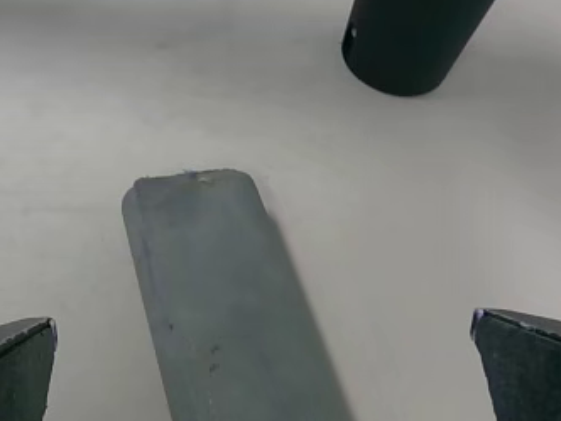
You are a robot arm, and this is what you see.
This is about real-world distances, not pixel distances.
### Length of the straight line joining point (291, 338) and point (367, 240)?
2.5in

### Length of the straight line joining point (32, 364) and point (17, 398)?
0.3in

### Length of the straight line joining point (179, 10) and point (323, 153)?
4.5in

### Which sits further from the lens, point (179, 10) or point (367, 240)?
point (179, 10)

### Of the two, point (323, 153) and point (17, 398), which is closest to the camera?
point (17, 398)

### Point (291, 338) or point (32, 364), which one's closer?
point (32, 364)

### Distance of point (27, 87) from the lens?
12.0in

